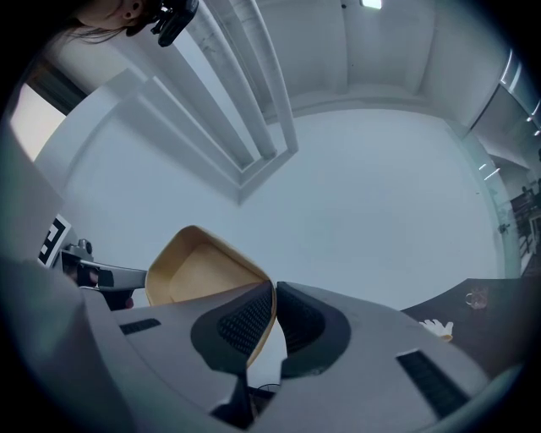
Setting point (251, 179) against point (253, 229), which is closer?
point (253, 229)

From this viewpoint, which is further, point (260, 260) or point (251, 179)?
point (251, 179)

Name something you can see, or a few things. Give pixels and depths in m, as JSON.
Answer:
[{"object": "container", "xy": [199, 273], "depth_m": 0.149}]

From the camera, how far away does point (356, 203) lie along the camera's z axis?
0.804m

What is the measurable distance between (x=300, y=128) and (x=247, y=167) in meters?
0.716

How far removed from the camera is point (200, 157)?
2.344 feet

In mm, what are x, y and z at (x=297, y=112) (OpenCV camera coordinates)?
(345, -1388, 1389)

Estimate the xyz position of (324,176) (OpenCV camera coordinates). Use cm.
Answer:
(41.4, -32.4, 94.3)

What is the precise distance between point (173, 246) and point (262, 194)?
3.123ft

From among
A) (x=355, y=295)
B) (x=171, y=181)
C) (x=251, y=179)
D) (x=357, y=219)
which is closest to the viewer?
(x=171, y=181)

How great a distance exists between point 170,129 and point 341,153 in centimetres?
122.6

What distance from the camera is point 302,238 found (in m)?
0.859

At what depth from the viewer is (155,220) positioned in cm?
43.8

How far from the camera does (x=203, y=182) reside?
2.413 ft

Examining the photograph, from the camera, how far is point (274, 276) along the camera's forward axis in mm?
841

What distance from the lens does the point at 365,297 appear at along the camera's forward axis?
2.022 feet

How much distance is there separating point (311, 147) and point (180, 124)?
1039mm

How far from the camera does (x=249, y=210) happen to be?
1.066 m
